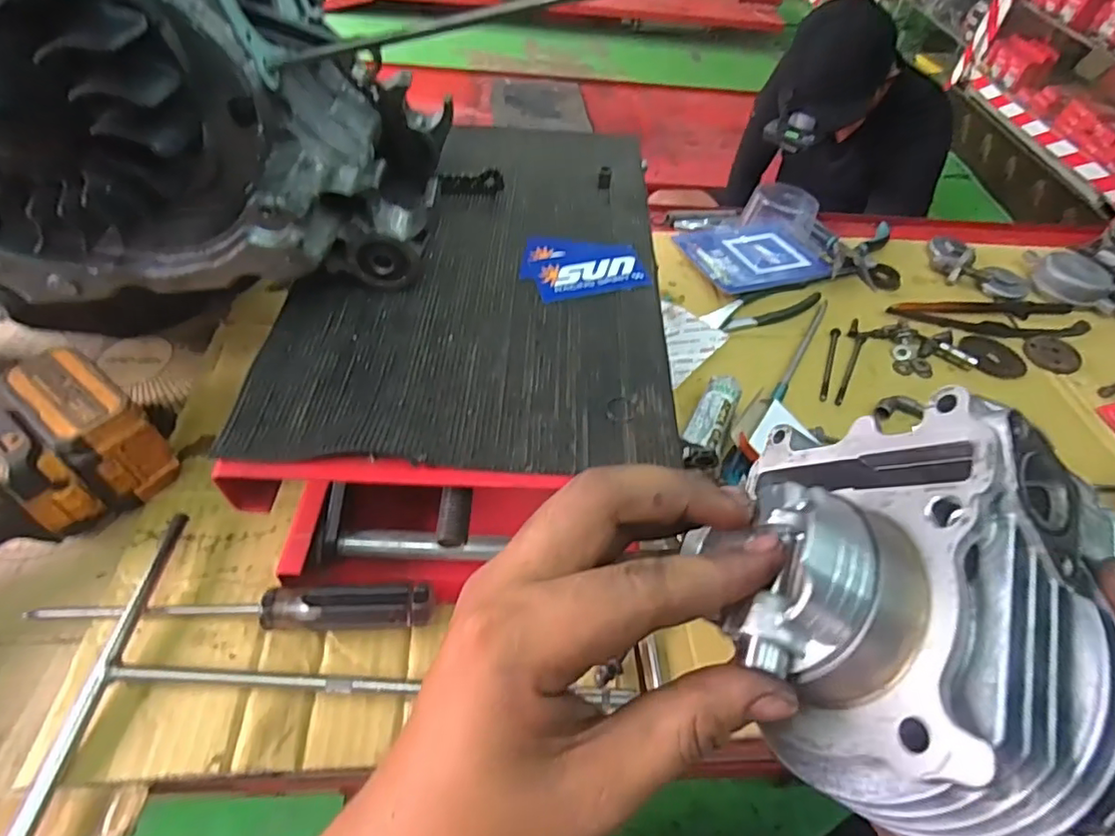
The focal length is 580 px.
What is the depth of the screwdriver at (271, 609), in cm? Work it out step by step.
Edges: (27, 619), (434, 604)
Physical size across the view ≈ 24.6 cm
Size in the image = √((434 − 27)² + (619 − 604)²) = 407 px
Distance = focal length × physical size ÷ size in the image = 580 × 24.6 ÷ 407 = 35.1 cm
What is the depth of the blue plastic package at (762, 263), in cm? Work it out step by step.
Edges: (673, 236), (832, 273)
Physical size across the view ≈ 18.8 cm
Size in the image = √((832 − 673)² + (273 − 236)²) = 163 px
Distance = focal length × physical size ÷ size in the image = 580 × 18.8 ÷ 163 = 66.9 cm
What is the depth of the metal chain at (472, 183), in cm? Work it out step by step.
Edges: (438, 182), (504, 182)
Physical size across the view ≈ 5.0 cm
Size in the image = 504 − 438 = 66 px
Distance = focal length × physical size ÷ size in the image = 580 × 5.0 ÷ 66 = 43.9 cm
